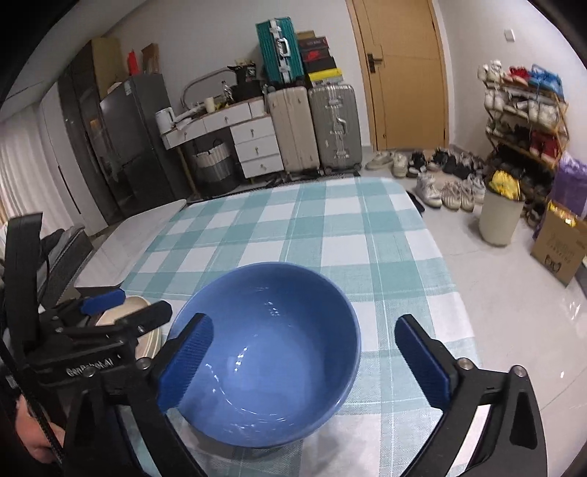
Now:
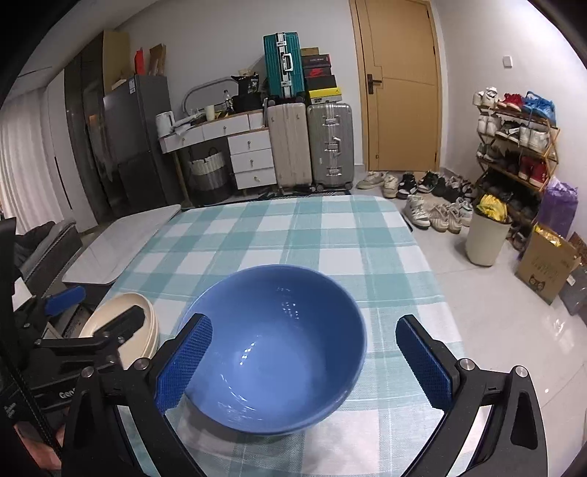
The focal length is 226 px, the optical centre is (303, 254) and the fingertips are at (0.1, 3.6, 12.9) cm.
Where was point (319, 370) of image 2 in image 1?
[316, 372]
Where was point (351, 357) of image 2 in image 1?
[345, 359]
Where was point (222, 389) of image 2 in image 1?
[214, 397]
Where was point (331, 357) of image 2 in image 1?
[328, 361]
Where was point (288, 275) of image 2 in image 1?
[283, 273]
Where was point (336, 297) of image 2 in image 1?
[330, 296]
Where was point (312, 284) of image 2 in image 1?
[307, 283]
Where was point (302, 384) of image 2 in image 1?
[300, 386]
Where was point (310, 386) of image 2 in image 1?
[308, 388]
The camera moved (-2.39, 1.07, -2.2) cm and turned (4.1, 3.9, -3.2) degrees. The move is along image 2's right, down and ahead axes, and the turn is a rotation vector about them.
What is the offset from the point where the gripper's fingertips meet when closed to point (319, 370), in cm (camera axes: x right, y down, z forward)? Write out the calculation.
In image 1: (316, 372)
Lens distortion: large, but it mostly cancels out here
Corrected for the turn = (316, 372) rotated by (-4.1, -3.9, 3.2) degrees = (293, 393)
Shift in x = 293 - 319 = -26 px
Pixels from centre = 293 - 303 = -10 px
Depth = (focal length * move right - pixels from centre * move ahead) / shift = (226 * (-2.39) - (-10) * (-2.2)) / (-26) = (-540.14 - 22) / (-26) = -562.14 / (-26) = 21.6 cm
Right of the camera ≈ 1.7 cm
Down from the camera ≈ 12.2 cm
From the fingertips = (right, down, depth) - fingertips = (1.7, 12.2, 21.6) - (0.1, 3.6, 12.9) = (1.6, 8.6, 8.7) cm
Between the fingers? no
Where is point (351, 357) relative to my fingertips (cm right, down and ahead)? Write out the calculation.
In image 1: (345, 359)
Lens distortion: small
Corrected for the turn = (345, 359) rotated by (-4.1, -3.9, 3.2) degrees = (324, 380)
Shift in x = 324 - 351 = -27 px
Pixels from centre = 324 - 303 = 21 px
Depth = (focal length * move right - pixels from centre * move ahead) / shift = (226 * (-2.39) - 21 * (-2.2)) / (-27) = (-540.14 - (-46.2)) / (-27) = -493.94 / (-27) = 18.3 cm
Right of the camera ≈ 4.2 cm
Down from the camera ≈ 9.1 cm
From the fingertips = (right, down, depth) - fingertips = (4.2, 9.1, 18.3) - (0.1, 3.6, 12.9) = (4.1, 5.5, 5.4) cm
Between the fingers? no
